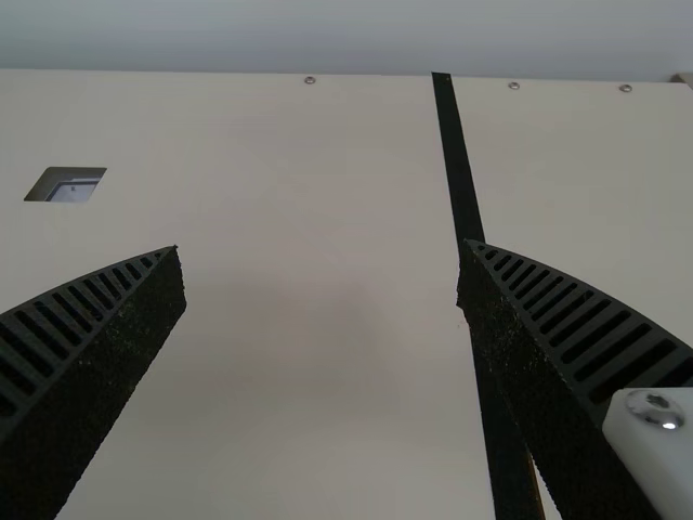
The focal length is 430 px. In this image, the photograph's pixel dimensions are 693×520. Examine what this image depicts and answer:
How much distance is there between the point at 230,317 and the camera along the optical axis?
1.063 feet

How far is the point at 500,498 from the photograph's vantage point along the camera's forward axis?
249 millimetres

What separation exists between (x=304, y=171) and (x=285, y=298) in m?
0.150

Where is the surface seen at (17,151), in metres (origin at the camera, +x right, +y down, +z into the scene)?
(-0.351, -0.115, 0.448)

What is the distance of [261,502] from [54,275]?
0.252 metres

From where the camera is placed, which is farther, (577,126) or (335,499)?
(577,126)

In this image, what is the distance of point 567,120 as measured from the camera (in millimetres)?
486

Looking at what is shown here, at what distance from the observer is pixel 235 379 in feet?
0.965

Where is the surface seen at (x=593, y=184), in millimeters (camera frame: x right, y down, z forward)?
(246, -75, 421)

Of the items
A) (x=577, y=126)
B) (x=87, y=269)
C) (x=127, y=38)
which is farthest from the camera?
(x=127, y=38)

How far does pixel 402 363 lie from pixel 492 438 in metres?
0.074

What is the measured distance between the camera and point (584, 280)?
1.152ft

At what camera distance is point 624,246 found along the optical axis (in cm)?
37.2

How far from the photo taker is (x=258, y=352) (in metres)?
0.306

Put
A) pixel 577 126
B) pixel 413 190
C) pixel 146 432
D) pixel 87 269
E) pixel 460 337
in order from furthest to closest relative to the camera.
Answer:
pixel 577 126, pixel 413 190, pixel 87 269, pixel 460 337, pixel 146 432

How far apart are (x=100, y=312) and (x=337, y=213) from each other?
1.031ft

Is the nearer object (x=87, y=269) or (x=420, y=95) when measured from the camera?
(x=87, y=269)

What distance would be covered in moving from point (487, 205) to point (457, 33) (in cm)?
29.3

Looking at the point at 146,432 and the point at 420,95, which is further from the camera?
the point at 420,95

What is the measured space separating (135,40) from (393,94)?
361mm

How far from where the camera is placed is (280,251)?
36.5 cm

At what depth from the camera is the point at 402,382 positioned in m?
0.293

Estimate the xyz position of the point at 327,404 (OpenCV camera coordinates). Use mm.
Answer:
(-13, 97, 284)
